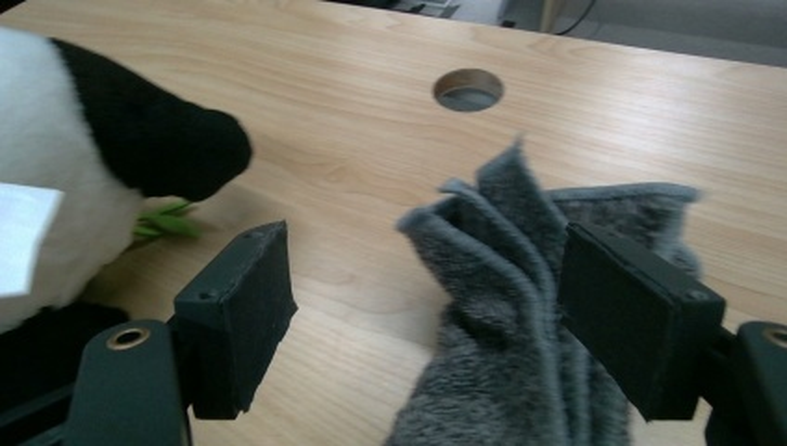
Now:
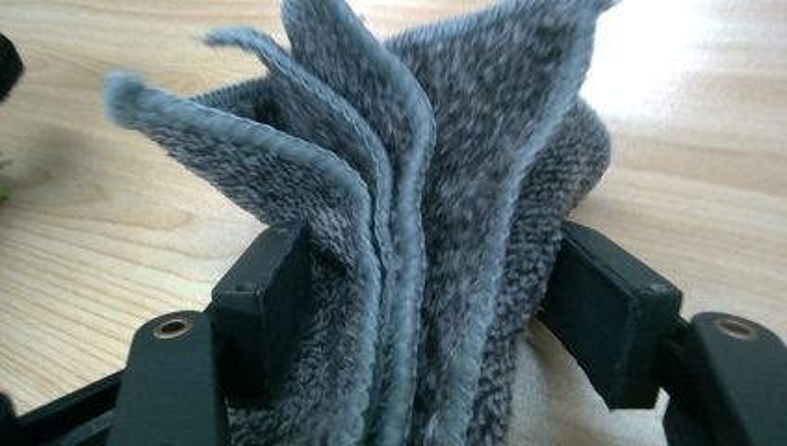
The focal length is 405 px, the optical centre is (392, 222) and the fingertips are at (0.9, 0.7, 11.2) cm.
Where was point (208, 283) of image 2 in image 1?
[373, 331]
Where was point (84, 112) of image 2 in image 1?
[255, 176]
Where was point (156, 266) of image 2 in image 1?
[329, 312]
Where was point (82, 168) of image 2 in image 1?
[257, 223]
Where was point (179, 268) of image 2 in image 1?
[348, 316]
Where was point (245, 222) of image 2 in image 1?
[399, 288]
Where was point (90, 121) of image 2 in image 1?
[260, 184]
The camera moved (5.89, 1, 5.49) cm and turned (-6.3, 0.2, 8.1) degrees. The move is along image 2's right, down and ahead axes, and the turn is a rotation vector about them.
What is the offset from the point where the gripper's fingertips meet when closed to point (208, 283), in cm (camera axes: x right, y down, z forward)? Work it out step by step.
In image 1: (373, 331)
Lens distortion: small
Without the rotation = (373, 331) rotated by (6.3, -0.2, -8.1) degrees = (384, 286)
Disparity in x = 384 - 208 = 176 px
Pixels from centre = 384 - 392 = -8 px
Depth = (focal length * move right - pixels from centre * move ahead) / disparity = (405 * 5.89 - (-8) * 5.49) / 176 = (2385.45 - (-43.92)) / 176 = 2429.37 / 176 = 13.8 cm
Right of the camera = (x - centre x) * depth / focal length = (208 - 392) * 13.8 / 405 = -6.3 cm
Down from the camera = (y - centre y) * depth / focal length = (283 - 222) * 13.8 / 405 = 2.1 cm
Offset = (right, down, depth) - fingertips = (-6.3, 2.1, 13.8) - (0.9, 0.7, 11.2) = (-7.2, 1.4, 2.6) cm
Between the fingers? no
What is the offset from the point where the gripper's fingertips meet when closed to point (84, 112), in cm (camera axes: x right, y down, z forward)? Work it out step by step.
In image 1: (255, 176)
Lens distortion: small
Without the rotation = (255, 176) rotated by (6.3, -0.2, -8.1) degrees = (243, 151)
Disparity in x = 243 - 84 = 159 px
Pixels from centre = 243 - 392 = -149 px
Depth = (focal length * move right - pixels from centre * move ahead) / disparity = (405 * 5.89 - (-149) * 5.49) / 159 = (2385.45 - (-818.01)) / 159 = 3203.46 / 159 = 20.1 cm
Right of the camera: about -15.5 cm
Down from the camera: about -5.6 cm
Offset = (right, down, depth) - fingertips = (-15.5, -5.6, 20.1) - (0.9, 0.7, 11.2) = (-16.4, -6.3, 8.9) cm
Between the fingers? no
